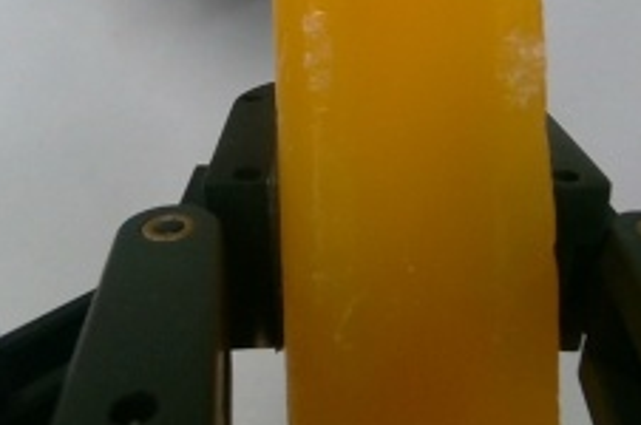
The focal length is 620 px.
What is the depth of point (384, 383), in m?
0.075
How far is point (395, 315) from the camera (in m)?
0.075
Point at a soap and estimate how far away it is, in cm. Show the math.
Pixel: (409, 38)
Edge pixels: (280, 155), (547, 145)
Size in the image = sqrt((547 - 280)**2 + (155 - 145)**2) = 267 px
Physical size ~ 3.3 cm
Distance from the camera = focal length * physical size / size in the image = 620 * 3.3 / 267 = 7.7 cm
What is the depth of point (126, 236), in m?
0.075
